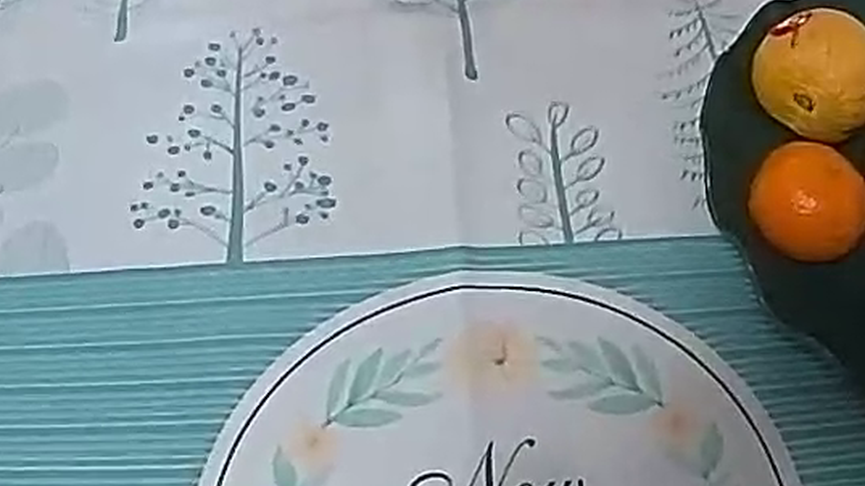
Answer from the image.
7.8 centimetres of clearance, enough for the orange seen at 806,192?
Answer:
Yes.
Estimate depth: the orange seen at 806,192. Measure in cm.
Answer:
33.6 centimetres.
